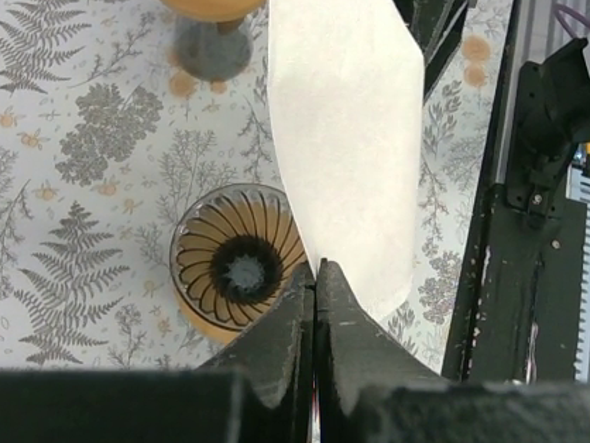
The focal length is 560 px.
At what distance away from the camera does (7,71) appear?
60.1 centimetres

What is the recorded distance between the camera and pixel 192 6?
48.5cm

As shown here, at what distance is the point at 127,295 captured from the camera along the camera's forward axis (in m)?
0.544

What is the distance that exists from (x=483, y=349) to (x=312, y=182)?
477 mm

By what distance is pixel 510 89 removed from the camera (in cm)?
66.1

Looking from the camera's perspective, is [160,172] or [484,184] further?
[484,184]

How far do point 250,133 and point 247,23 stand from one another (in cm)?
14.4

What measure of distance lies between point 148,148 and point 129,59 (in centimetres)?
11.2

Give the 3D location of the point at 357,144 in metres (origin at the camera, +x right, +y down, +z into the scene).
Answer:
(0.017, -0.021, 0.149)

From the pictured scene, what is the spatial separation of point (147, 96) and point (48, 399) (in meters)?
0.612

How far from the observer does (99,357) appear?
1.720 ft

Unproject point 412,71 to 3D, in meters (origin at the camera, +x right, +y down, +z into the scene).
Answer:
(0.034, -0.043, 0.155)

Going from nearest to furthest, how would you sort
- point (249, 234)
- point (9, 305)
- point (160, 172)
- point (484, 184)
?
point (249, 234) → point (9, 305) → point (160, 172) → point (484, 184)

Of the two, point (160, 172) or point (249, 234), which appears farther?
point (160, 172)

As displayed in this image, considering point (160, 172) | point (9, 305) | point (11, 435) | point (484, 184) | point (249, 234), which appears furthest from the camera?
point (484, 184)

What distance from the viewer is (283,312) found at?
10.7 cm

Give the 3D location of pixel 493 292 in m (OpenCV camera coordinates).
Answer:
(0.210, 0.076, 0.579)

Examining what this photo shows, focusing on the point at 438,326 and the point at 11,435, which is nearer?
the point at 11,435

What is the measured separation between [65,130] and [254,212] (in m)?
0.272

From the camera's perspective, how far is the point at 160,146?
1.946ft

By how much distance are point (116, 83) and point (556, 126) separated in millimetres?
475

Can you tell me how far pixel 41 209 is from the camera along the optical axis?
0.560 m

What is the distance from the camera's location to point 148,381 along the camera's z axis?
0.035 meters
